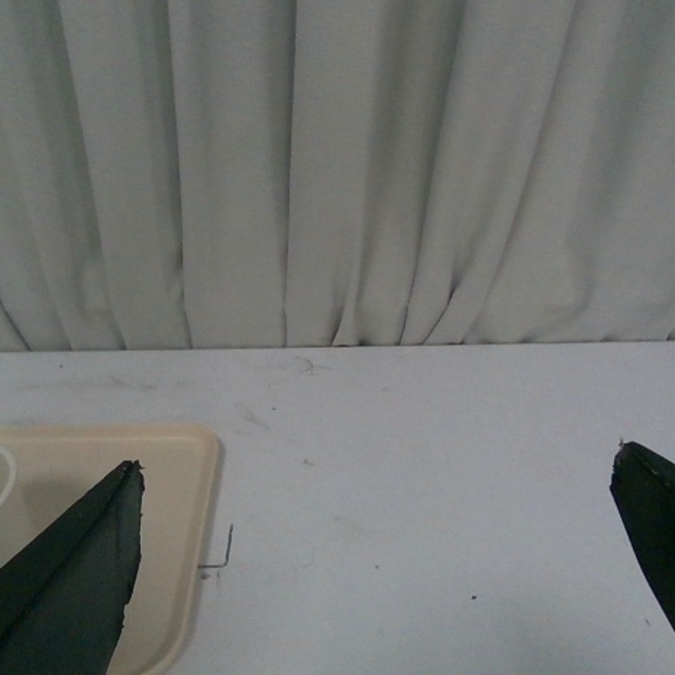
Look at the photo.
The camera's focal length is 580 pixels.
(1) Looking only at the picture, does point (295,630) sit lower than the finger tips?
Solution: Yes
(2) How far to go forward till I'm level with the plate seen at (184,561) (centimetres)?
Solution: 18.4 centimeters
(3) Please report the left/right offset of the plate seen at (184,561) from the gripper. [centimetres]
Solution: Left: 9.2 centimeters
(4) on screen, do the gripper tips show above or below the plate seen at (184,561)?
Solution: Above
